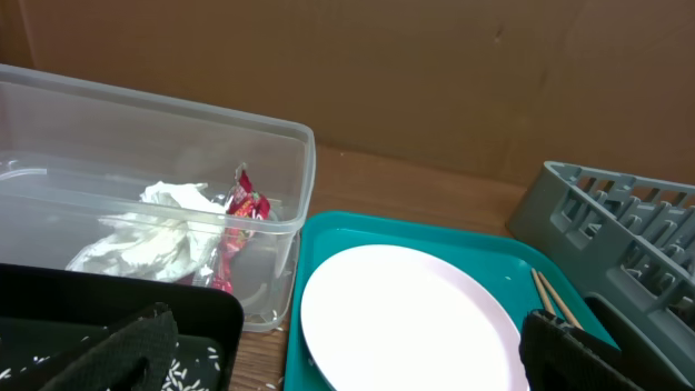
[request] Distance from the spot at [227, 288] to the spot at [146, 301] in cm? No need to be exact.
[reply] 5
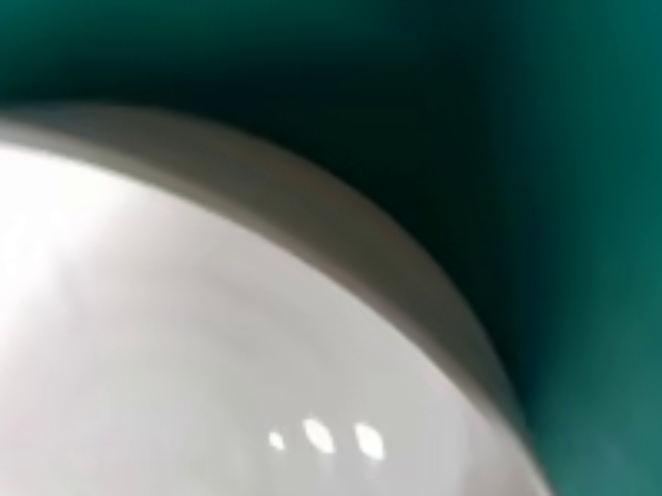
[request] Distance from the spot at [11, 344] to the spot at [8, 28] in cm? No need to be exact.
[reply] 4
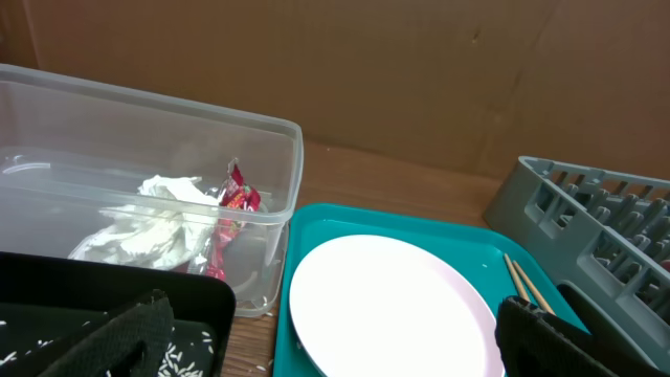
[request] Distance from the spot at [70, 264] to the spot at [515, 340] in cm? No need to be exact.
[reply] 27
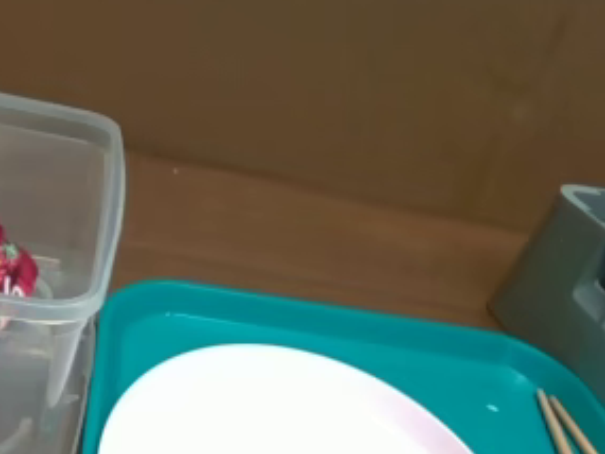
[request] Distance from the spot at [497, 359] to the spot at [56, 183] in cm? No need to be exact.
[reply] 30
